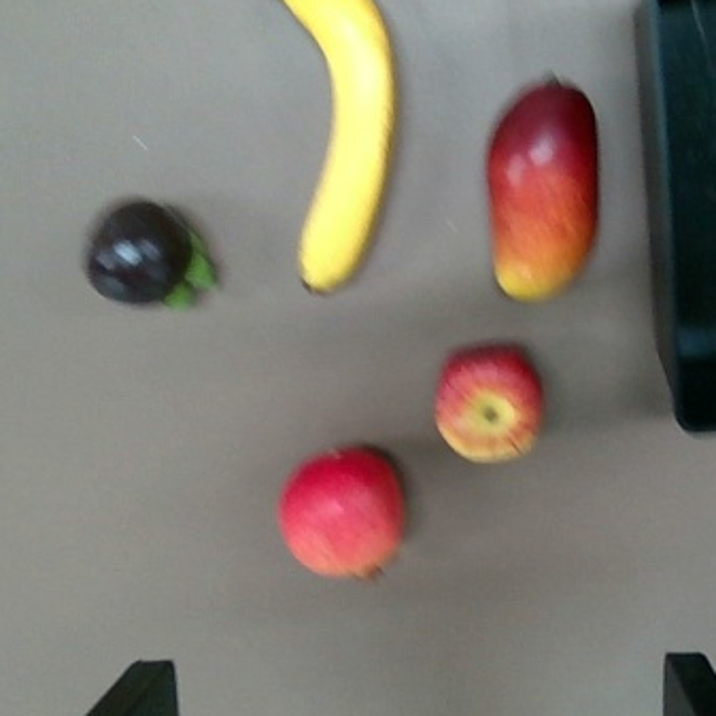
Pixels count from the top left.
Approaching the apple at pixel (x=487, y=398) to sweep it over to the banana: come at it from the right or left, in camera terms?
right

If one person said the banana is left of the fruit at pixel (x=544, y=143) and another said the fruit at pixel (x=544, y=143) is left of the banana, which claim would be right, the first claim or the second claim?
the first claim

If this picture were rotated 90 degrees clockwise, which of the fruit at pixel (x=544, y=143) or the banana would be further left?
the fruit

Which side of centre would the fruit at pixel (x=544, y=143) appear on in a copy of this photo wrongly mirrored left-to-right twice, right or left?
right

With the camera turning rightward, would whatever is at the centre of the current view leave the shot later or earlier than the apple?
earlier

